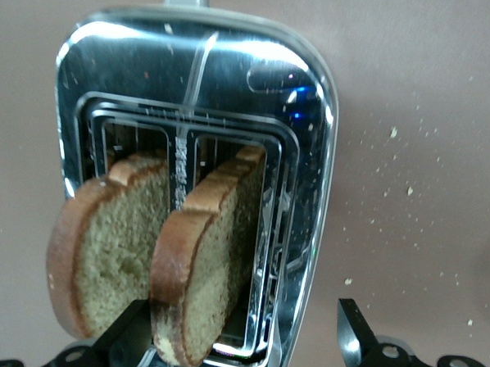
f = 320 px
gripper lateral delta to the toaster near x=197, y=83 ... left by 0.021 m
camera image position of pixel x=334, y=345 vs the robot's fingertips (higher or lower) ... lower
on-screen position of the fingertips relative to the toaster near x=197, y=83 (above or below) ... below
